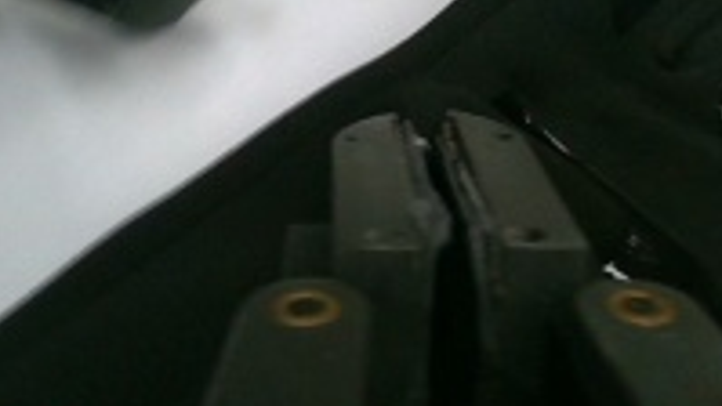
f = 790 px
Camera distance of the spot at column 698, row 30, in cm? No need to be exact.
15 centimetres.
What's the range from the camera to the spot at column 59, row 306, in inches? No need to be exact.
5 inches.
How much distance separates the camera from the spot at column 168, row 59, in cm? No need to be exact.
Roughly 17 centimetres.
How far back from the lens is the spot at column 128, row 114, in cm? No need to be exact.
Estimated at 17 centimetres.
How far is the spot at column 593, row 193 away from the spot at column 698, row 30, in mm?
They're about 42 millimetres apart.
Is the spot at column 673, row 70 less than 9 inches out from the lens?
yes
